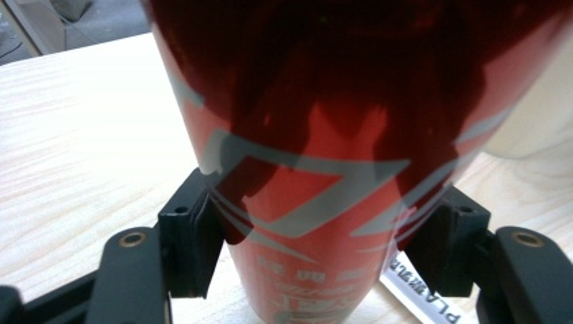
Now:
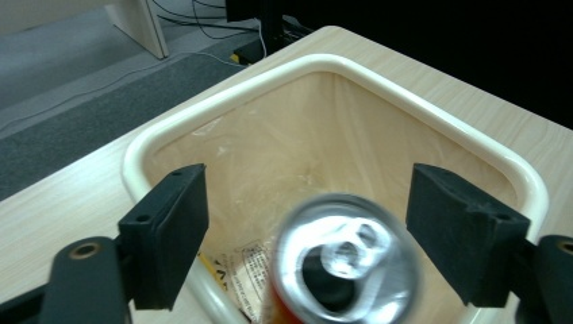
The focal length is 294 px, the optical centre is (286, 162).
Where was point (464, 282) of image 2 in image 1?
on the gripper
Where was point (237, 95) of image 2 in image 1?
out of view
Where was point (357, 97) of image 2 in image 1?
out of view
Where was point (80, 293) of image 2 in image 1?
on the gripper
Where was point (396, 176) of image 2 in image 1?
out of view
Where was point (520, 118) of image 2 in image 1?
out of view
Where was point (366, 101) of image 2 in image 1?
out of view
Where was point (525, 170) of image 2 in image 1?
out of view
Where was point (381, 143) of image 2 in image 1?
out of view
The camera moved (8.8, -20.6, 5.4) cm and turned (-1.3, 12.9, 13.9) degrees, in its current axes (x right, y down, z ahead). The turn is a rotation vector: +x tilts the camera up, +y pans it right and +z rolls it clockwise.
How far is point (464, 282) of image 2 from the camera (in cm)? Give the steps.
Same point in image 1: it moves with the camera, so can't triangulate
Estimated depth ≈ 7.2 cm
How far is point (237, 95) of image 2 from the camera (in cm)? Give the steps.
Same point in image 1: out of view, so can't triangulate
Estimated depth ≈ 17.0 cm
